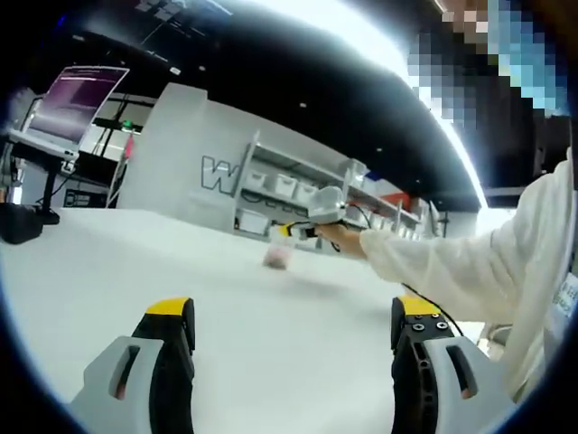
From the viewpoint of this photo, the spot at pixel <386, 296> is 0.47 m away.
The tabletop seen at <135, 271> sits 0.19 m from the camera.
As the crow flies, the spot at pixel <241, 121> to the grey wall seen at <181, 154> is 1.13 m.
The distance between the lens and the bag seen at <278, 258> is 0.52 m.
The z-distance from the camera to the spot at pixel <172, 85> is 2.24 m.
